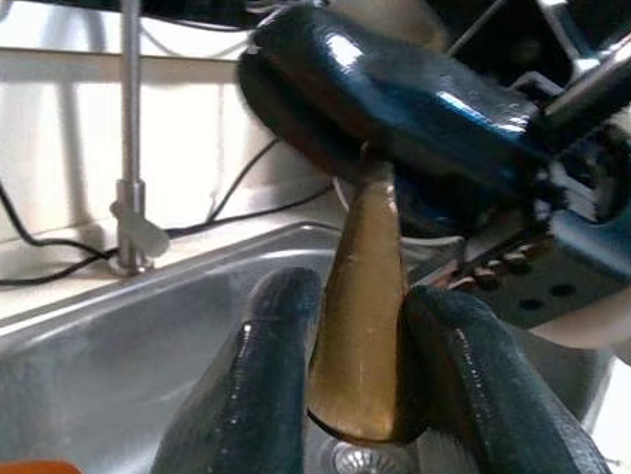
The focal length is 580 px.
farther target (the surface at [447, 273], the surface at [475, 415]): surface at [447, 273]
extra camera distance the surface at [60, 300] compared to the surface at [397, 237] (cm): 36
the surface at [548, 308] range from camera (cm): 15
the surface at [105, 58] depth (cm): 54
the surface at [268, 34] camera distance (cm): 12
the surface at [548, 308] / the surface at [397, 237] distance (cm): 6
